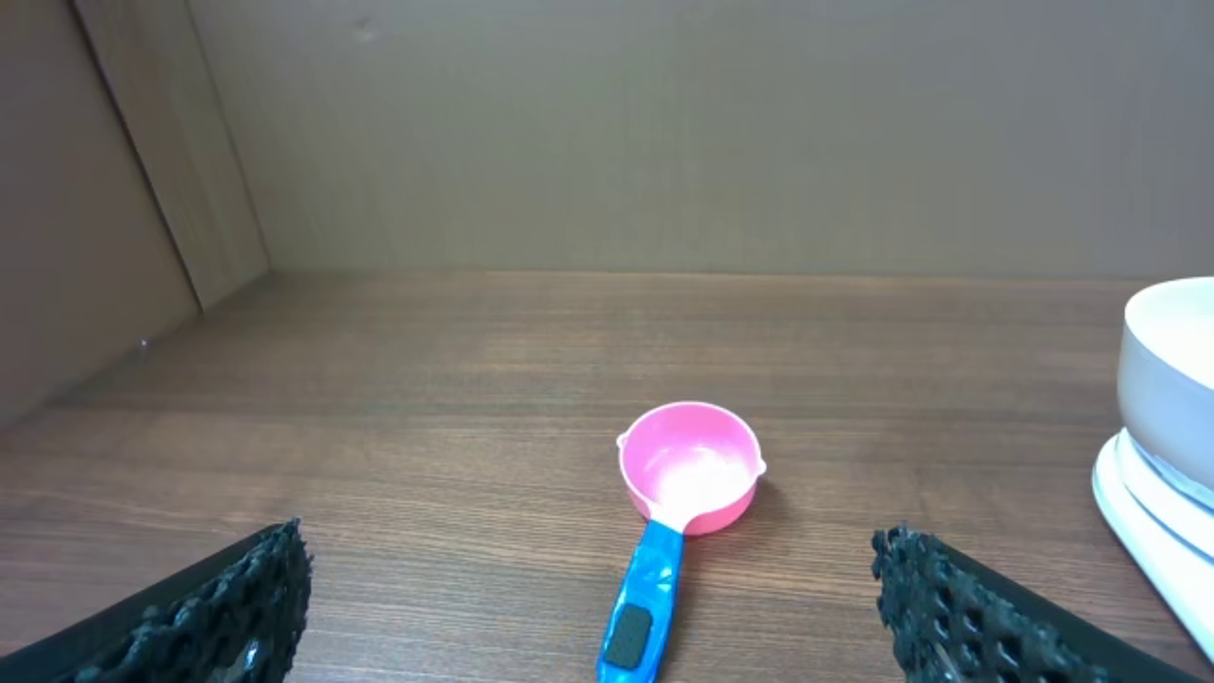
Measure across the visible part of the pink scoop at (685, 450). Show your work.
Real size ≈ 7.5 cm
Edges: (663, 406), (724, 527)
Apparent size = √((724 - 663)² + (527 - 406)²) = 136 px
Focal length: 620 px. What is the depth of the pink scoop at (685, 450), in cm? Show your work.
Depth = focal length × real size / apparent size = 620 × 7.5 / 136 = 34.2 cm
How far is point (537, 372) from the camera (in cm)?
46.8
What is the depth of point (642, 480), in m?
0.33
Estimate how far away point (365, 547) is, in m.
0.33
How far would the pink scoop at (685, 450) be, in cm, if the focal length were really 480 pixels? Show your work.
Depth = focal length × real size / apparent size = 480 × 7.5 / 136 = 26.5 cm
